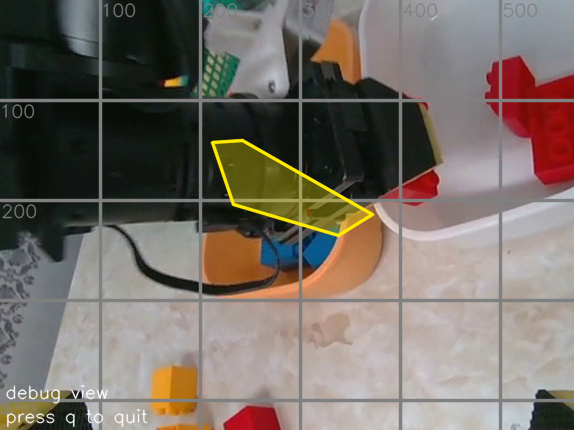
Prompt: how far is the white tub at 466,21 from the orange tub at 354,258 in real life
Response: Approx. 220mm.

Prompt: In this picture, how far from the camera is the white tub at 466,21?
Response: Approx. 418mm.

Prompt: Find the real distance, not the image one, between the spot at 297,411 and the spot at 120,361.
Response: Approx. 293mm.

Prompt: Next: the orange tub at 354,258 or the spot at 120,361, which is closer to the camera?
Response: The orange tub at 354,258.

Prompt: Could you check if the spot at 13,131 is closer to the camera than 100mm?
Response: No.

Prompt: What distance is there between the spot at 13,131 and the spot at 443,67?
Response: Approx. 346mm.

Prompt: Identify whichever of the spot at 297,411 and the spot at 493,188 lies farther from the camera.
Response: The spot at 297,411.

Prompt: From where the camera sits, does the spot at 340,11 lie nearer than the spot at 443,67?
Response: No.

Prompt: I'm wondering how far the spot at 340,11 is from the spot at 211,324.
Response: Approx. 355mm.

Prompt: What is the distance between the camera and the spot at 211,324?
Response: Approx. 525mm.

